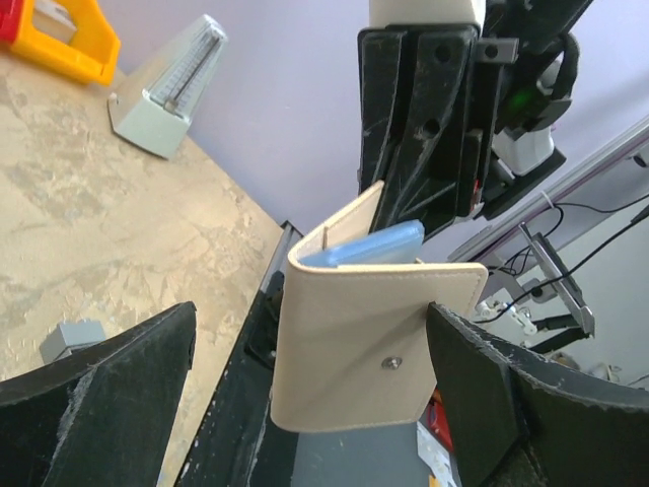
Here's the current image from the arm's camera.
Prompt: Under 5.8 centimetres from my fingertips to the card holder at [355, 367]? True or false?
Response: True.

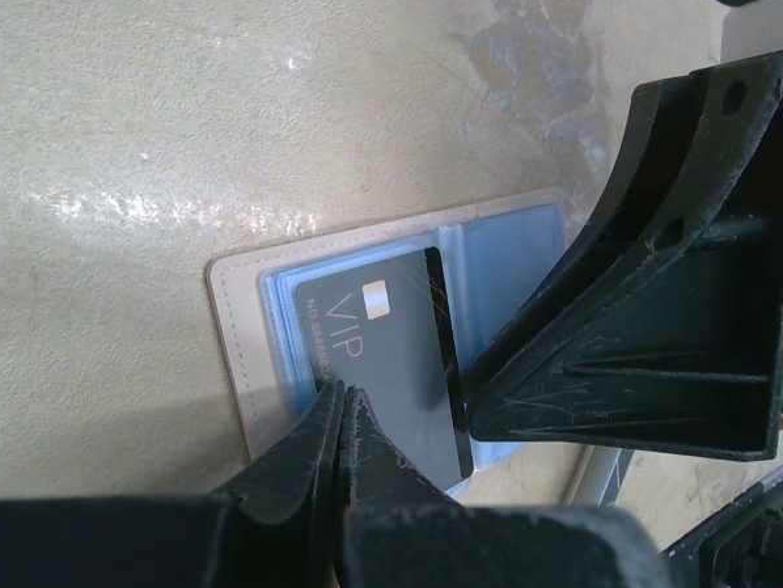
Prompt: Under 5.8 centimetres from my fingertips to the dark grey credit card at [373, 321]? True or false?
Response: True.

